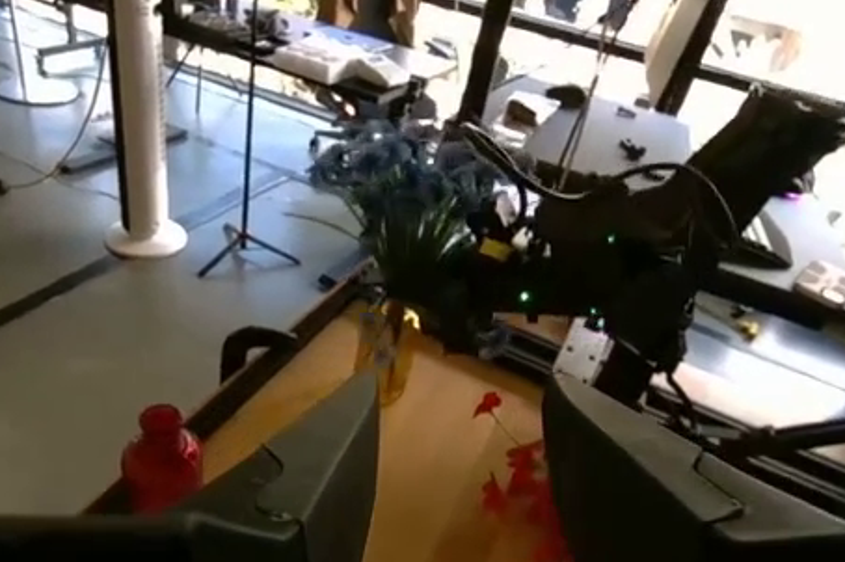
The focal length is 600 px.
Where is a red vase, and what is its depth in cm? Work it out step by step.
Position in the image: (162, 454)
Endpoints: (122, 469), (198, 445)
Apparent span = sqrt((198 - 122)^2 + (469 - 445)^2) = 80 px
Real span: about 5.7 cm
Depth = focal length * real span / apparent span = 600 * 5.7 / 80 = 42.8 cm
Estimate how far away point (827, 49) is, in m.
2.754
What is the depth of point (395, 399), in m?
0.671
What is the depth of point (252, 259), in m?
2.348
